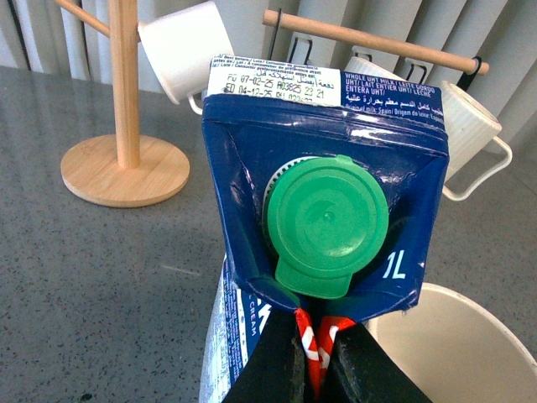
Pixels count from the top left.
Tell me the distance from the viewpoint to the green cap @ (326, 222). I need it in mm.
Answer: 78 millimeters
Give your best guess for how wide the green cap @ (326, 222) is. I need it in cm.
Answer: 2.8 centimeters
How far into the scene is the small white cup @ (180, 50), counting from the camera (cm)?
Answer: 26.9 centimeters
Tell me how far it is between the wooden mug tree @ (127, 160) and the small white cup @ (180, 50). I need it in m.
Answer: 0.132 meters
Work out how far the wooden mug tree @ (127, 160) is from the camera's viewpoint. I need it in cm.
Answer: 34.5 centimeters
